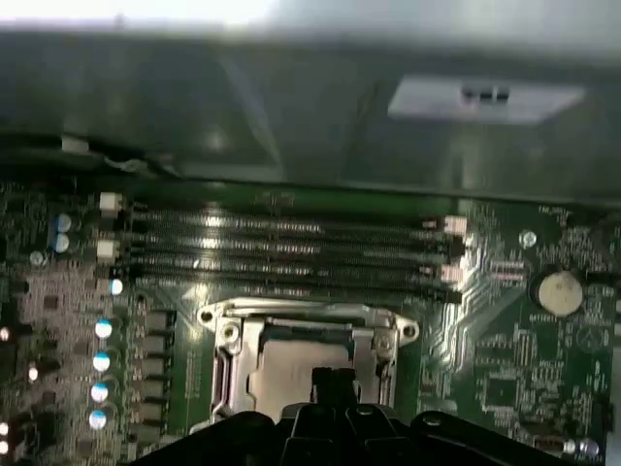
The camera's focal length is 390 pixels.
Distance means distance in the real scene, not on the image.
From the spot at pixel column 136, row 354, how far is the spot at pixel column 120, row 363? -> ~9 millimetres
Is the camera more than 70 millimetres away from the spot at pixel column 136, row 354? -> Yes
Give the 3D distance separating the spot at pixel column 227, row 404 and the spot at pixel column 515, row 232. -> ~156 millimetres
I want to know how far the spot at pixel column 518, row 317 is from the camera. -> ~180 millimetres
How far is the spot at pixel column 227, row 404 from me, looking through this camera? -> ~177 millimetres
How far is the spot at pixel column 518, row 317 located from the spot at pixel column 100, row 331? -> ~193 millimetres
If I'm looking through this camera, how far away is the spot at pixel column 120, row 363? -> ~181 millimetres
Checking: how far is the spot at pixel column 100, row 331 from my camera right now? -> ~173 millimetres
